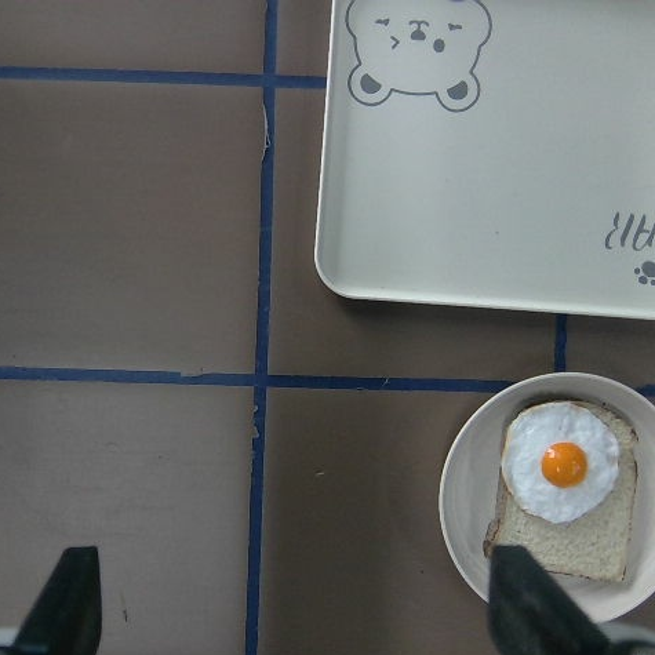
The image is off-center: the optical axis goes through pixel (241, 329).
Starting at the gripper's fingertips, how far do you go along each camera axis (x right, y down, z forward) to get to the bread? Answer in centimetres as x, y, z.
(25.8, 11.2, 33.7)
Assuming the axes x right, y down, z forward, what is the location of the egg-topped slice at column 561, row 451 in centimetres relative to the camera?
(24.2, 9.2, 48.3)
